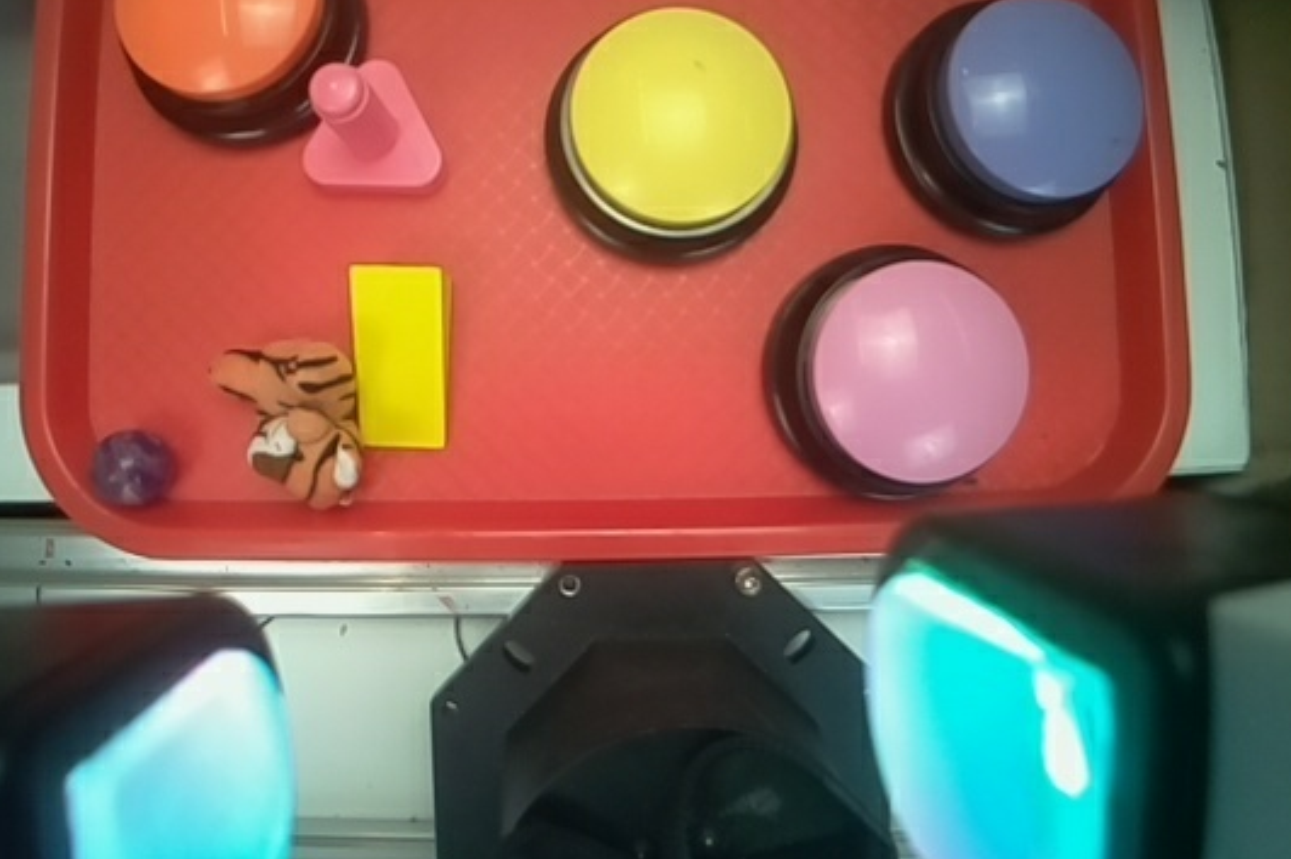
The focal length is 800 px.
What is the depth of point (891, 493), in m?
0.268
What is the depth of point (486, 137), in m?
0.284
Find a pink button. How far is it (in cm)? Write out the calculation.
Location: (916, 353)
Endpoints: (919, 260), (919, 484)
Span in pixels = 484 - 260 = 224 px
Actual span ≈ 7.0 cm
Distance from the camera = focal length · actual span / span in pixels = 800 · 7.0 / 224 = 25.0 cm
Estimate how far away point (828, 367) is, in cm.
24.9
